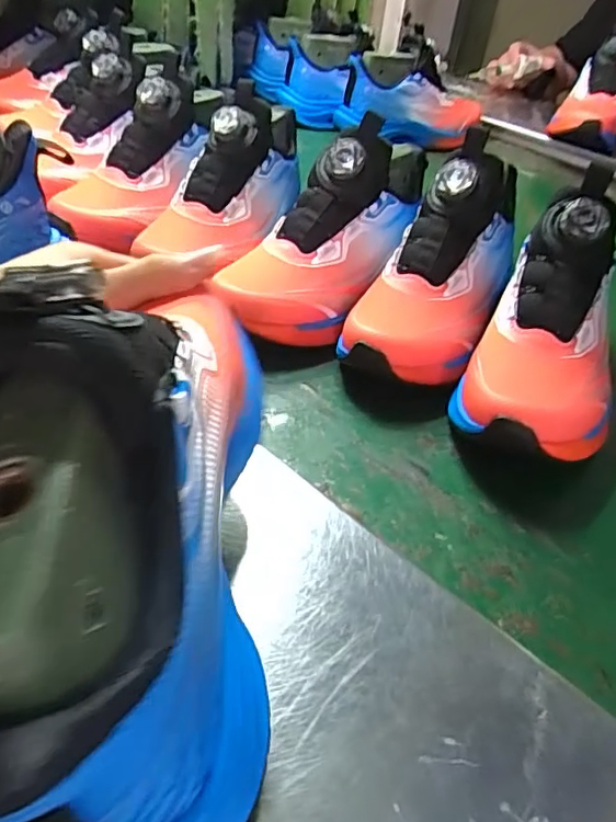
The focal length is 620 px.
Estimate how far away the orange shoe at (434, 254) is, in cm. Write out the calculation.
Edges: (487, 129), (366, 370)
Actual span across the view ≈ 20.0 cm
Span in pixels = √((487 − 366)² + (370 − 129)²) = 270 px
Distance = focal length × actual span ÷ span in pixels = 620 × 20.0 ÷ 270 = 45.9 cm
